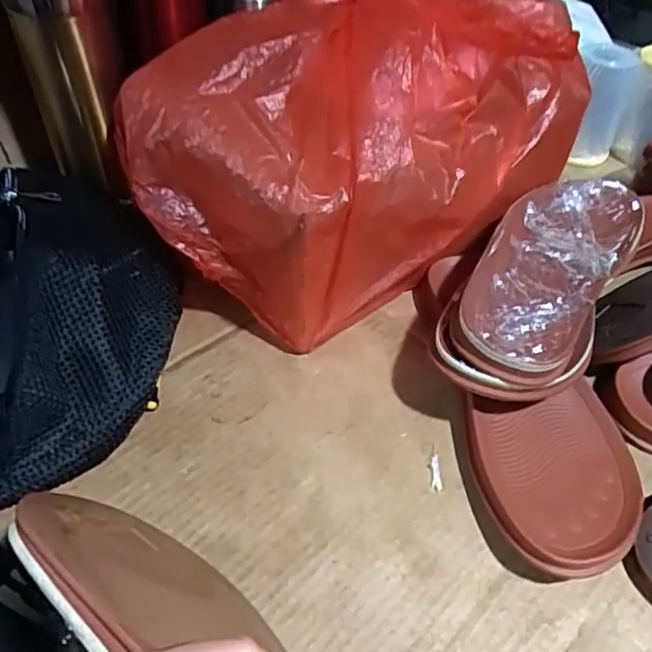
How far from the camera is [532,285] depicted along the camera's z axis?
0.37 m

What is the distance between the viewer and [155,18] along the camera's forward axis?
45.8cm

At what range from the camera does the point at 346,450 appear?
359 millimetres

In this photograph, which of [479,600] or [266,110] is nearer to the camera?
[479,600]

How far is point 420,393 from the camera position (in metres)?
0.39

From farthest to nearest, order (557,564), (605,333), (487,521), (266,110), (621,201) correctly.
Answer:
(621,201)
(605,333)
(266,110)
(487,521)
(557,564)

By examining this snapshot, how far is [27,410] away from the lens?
1.035 ft

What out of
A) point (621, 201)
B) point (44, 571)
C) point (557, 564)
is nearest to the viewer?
point (44, 571)

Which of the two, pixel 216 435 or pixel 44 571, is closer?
pixel 44 571

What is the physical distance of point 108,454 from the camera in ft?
1.14

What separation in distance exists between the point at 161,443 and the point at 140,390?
35 mm

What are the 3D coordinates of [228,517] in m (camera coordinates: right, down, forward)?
(-0.054, 0.108, 0.327)

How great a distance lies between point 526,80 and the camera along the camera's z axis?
43.9 cm

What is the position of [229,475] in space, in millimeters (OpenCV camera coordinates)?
(-57, 89, 345)

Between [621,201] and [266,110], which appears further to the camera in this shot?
[621,201]

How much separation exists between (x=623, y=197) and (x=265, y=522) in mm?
376

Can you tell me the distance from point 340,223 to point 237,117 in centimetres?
9.4

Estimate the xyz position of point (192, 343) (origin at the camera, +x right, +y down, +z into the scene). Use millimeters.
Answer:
(-94, 13, 415)

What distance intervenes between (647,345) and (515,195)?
16.7 cm

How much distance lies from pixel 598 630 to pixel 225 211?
0.32 meters

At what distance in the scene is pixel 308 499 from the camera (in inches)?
13.17

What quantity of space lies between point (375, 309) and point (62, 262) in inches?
8.50

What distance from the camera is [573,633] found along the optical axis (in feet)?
0.94
